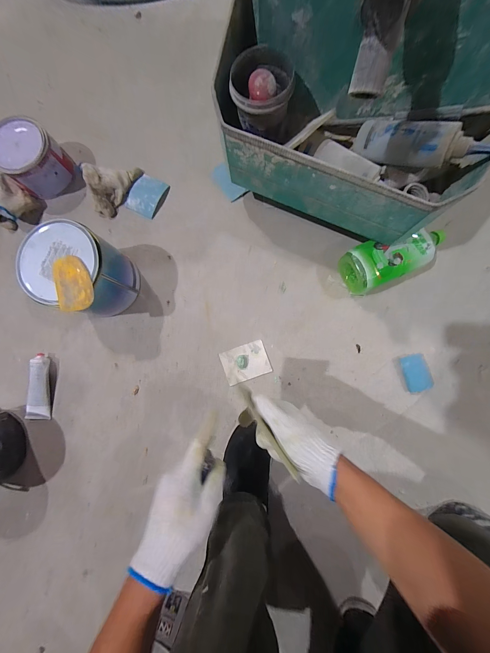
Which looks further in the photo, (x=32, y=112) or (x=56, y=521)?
(x=32, y=112)

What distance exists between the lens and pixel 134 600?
0.809 feet

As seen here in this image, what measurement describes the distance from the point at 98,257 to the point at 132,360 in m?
0.23

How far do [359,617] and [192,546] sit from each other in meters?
0.42

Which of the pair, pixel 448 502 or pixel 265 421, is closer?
pixel 265 421

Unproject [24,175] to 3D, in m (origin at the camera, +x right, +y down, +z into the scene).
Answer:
(-0.480, -0.330, 0.523)

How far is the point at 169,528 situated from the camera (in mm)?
273

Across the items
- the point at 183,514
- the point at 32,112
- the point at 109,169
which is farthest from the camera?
the point at 32,112

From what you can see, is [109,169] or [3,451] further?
[109,169]

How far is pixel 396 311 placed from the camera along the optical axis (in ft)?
1.74

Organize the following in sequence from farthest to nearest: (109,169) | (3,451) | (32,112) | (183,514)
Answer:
(32,112)
(109,169)
(3,451)
(183,514)

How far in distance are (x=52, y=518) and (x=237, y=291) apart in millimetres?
635

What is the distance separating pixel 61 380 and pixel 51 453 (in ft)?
0.52

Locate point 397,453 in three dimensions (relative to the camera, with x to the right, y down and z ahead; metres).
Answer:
(0.322, 0.267, 0.505)

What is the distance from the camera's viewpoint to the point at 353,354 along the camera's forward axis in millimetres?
528

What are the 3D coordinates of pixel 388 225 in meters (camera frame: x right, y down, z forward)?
(0.247, -0.174, 0.413)

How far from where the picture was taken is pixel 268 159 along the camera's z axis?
39.8 cm

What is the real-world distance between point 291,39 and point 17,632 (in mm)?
1204

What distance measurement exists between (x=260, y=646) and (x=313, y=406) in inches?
13.40

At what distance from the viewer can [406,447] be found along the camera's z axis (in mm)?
506

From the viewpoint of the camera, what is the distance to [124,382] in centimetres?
53.9

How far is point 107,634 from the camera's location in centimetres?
24.1

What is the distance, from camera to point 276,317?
0.54 meters
